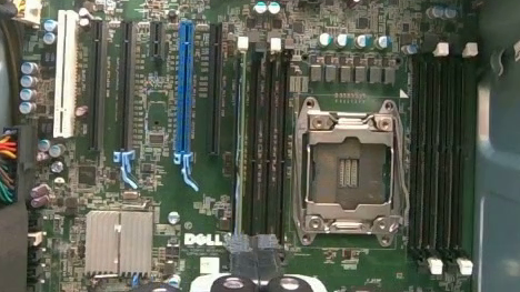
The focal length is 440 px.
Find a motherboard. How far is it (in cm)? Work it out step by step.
Position in the image: (210, 106)
Edges: (35, 127), (469, 131)
Size in pixels = √((469 − 35)² + (131 − 127)²) = 434 px
Physical size ≈ 30.9 cm
Distance from the camera = focal length × physical size ÷ size in pixels = 440 × 30.9 ÷ 434 = 31.3 cm
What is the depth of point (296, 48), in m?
0.313
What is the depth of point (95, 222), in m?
0.298
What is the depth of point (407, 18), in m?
0.316
